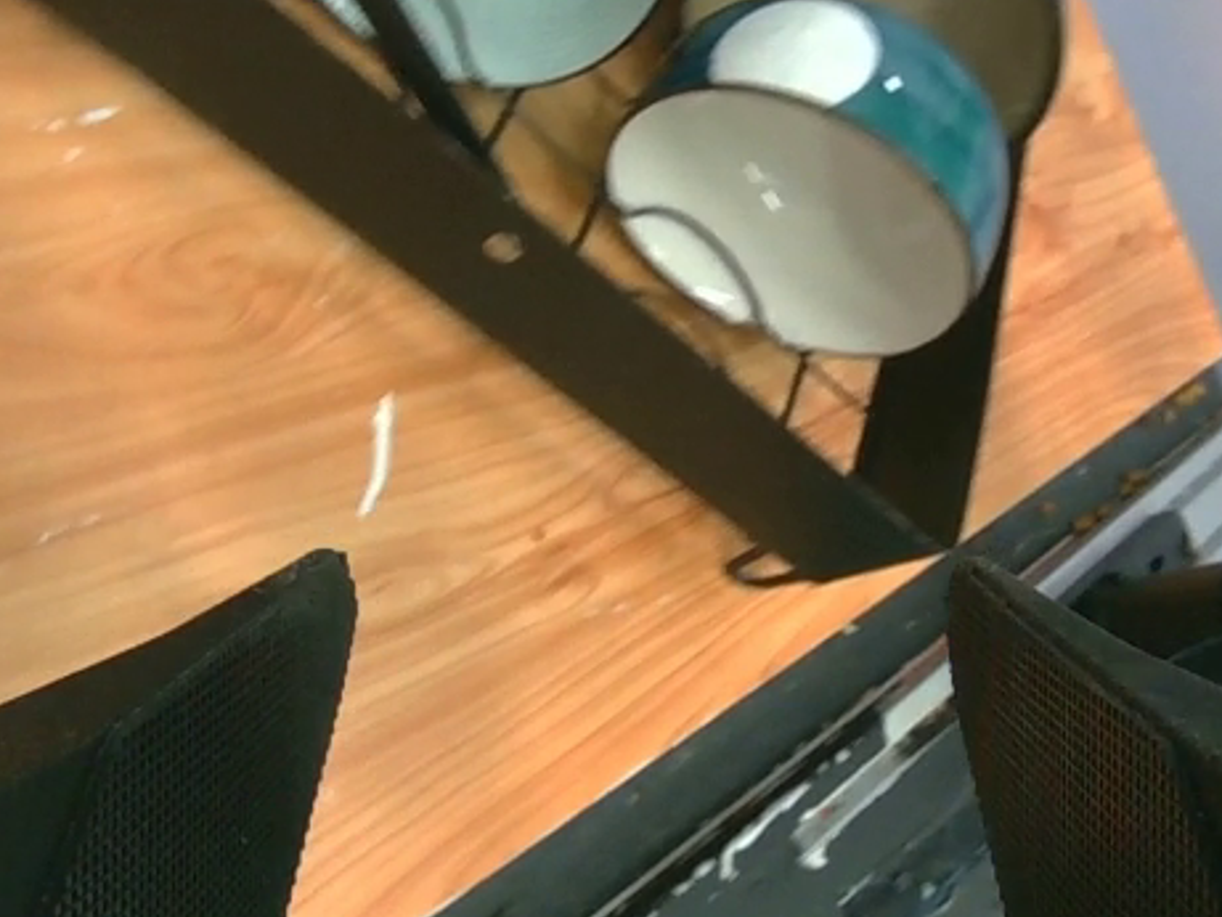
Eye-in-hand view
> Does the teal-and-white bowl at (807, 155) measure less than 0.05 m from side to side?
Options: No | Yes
No
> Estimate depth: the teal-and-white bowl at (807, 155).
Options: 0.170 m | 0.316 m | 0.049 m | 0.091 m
0.316 m
